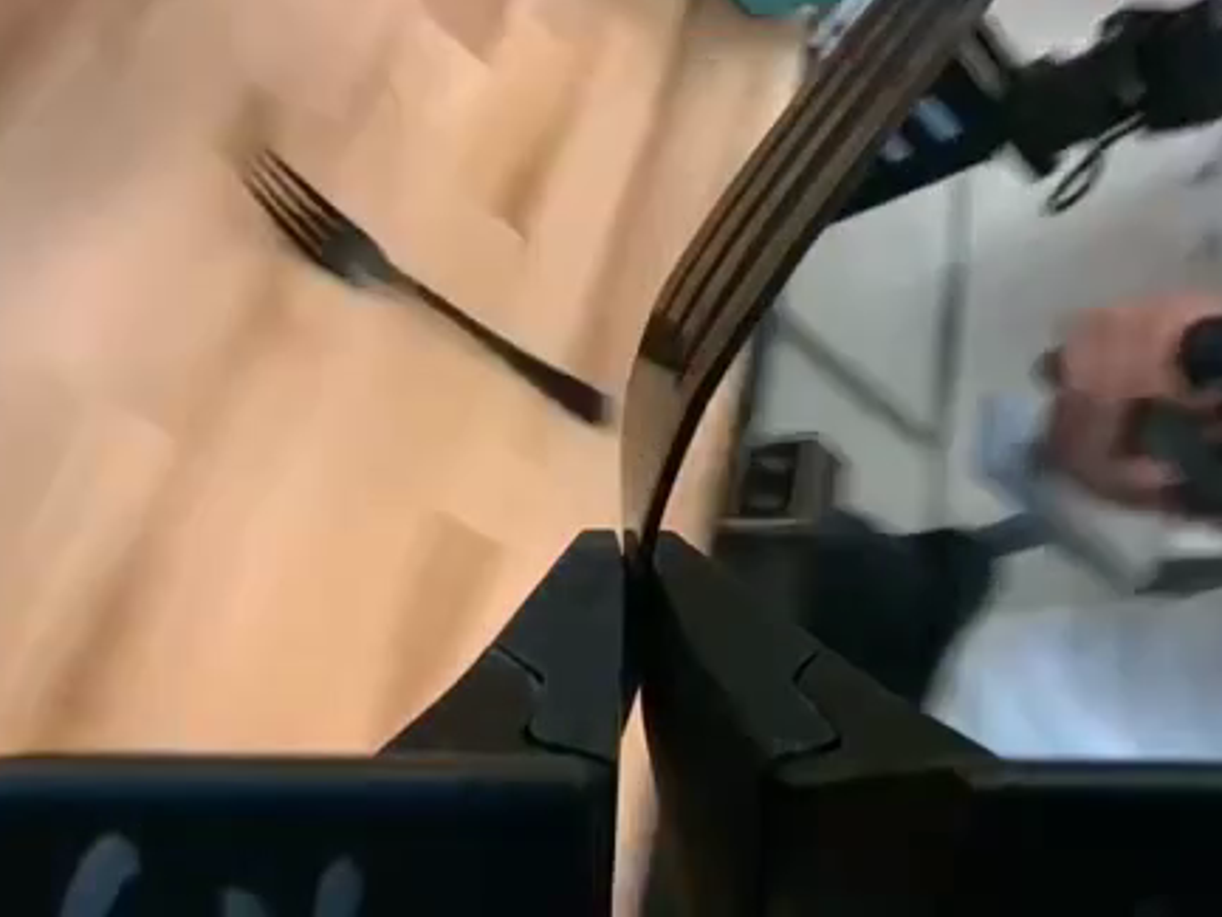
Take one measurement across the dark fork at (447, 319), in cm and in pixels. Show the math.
Physical span ≈ 16.2 cm
Endpoints: (250, 175), (587, 422)
Span in pixels = √((587 − 250)² + (422 − 175)²) = 418 px
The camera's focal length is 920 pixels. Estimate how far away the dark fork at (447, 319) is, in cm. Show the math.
Distance from the camera = focal length × physical span ÷ span in pixels = 920 × 16.2 ÷ 418 = 35.7 cm
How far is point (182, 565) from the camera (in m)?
0.27
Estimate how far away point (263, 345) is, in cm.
30.4
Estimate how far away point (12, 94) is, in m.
0.27
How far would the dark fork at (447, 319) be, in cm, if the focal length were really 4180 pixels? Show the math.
Distance from the camera = focal length × physical span ÷ span in pixels = 4180 × 16.2 ÷ 418 = 162.0 cm
